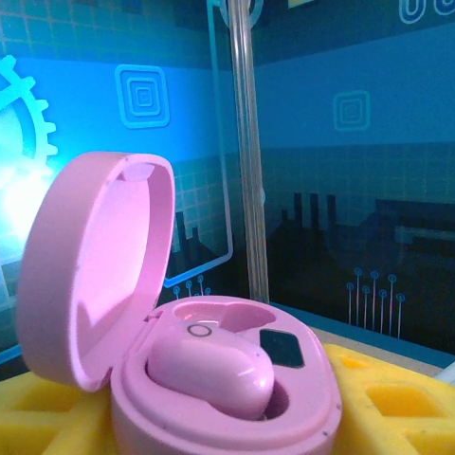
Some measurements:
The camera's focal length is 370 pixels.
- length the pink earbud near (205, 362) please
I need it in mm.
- 21 millimetres
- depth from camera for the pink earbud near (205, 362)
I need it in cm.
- 5.9 centimetres
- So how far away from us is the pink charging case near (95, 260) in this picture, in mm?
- 69 millimetres
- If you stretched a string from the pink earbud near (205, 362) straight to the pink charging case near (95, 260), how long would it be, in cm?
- 2.8 centimetres
